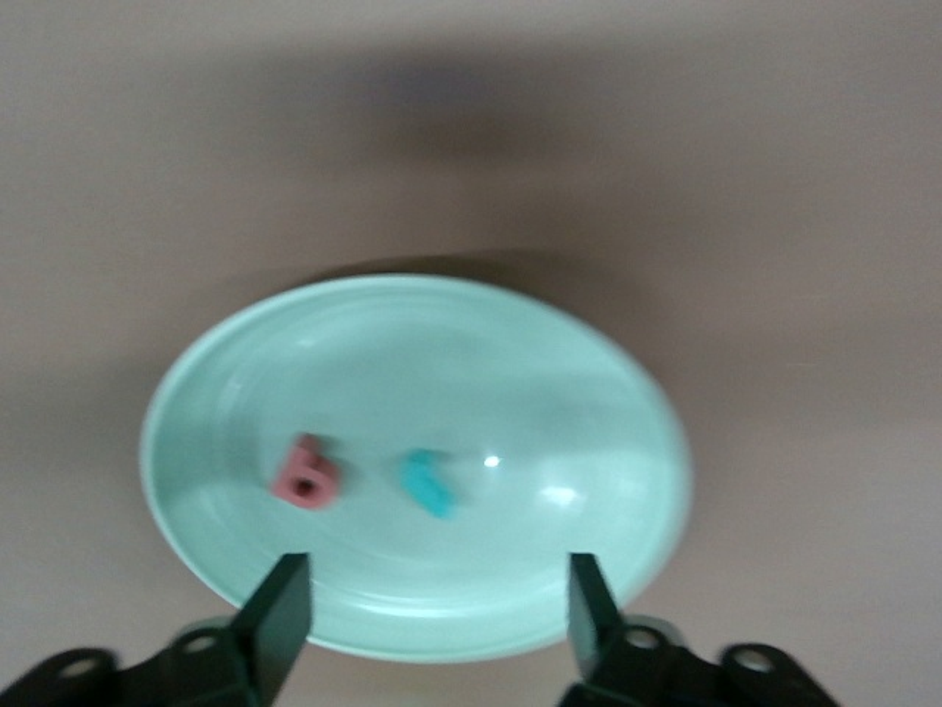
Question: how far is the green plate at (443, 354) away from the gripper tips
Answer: The green plate at (443, 354) is 0.076 m away.

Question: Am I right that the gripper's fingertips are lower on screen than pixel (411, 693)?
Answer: No.

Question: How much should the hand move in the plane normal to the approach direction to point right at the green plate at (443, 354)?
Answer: Shift 0.001 m to the left and 0.061 m up.

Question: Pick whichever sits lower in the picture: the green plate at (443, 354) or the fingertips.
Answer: In the picture, the fingertips appear lower than the green plate at (443, 354).

